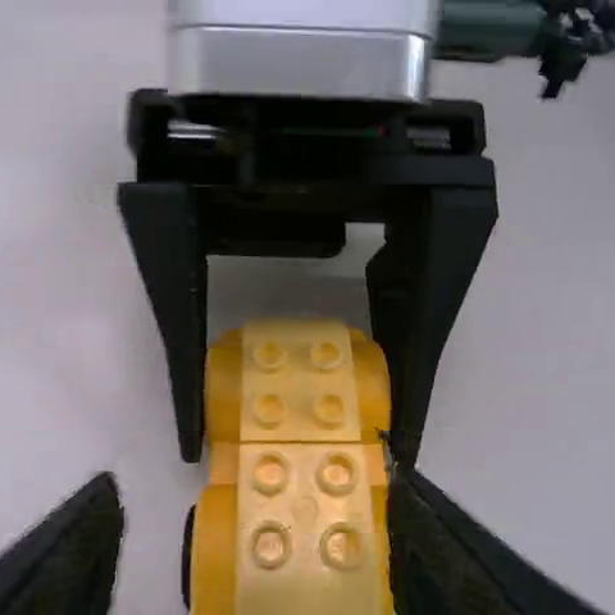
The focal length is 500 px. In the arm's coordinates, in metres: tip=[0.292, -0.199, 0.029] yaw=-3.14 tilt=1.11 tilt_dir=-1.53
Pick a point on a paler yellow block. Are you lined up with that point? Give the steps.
Paler yellow block: at (288, 538)
Spot straight below the gripper: (261, 528)
Gap right in the image ≈ 0.007 m
Gap up in the image ≈ -0.002 m
Image right, in the arm's axes = (cos(yaw), sin(yaw)) = (cos(-3.14), sin(-3.14)) = (-1.000, -0.002)
Image up, in the arm's axes = (-sin(yaw), cos(yaw)) = (0.002, -1.000)
Move = gap right * image right + gap up * image up = 0.007 * (-1.000, -0.002) + (-0.002) * (0.002, -1.000) = (-0.007, 0.002) m
Target = tip + move = (0.292, -0.199) + (-0.007, 0.002) = (0.285, -0.197) m
Distance to move = sqrt((-0.007)^2 + 0.002^2) = 0.007 m
Lined up (within 0.02 m)? 0.007 < 0.02, so yes
